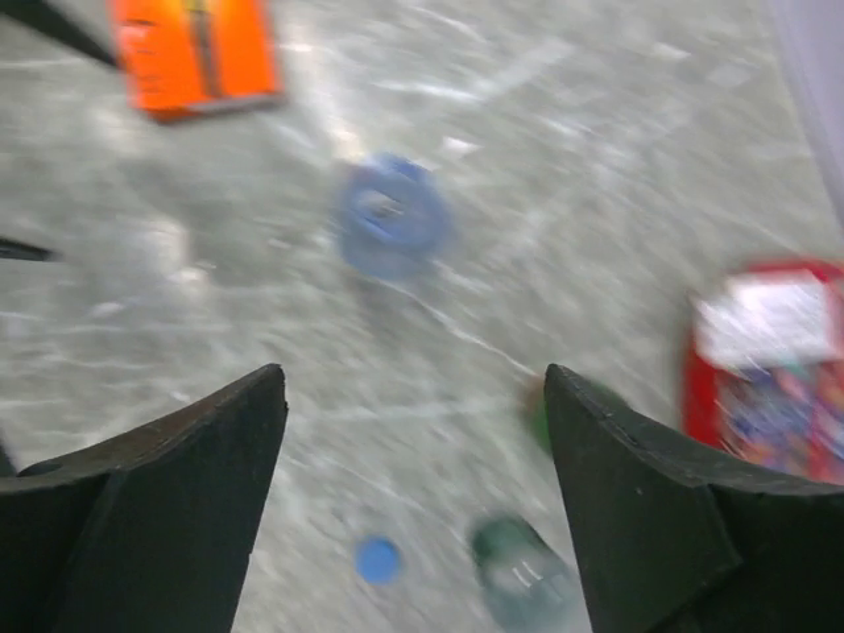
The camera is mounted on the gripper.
The width of the plain blue round plastic cap is 3.5 centimetres.
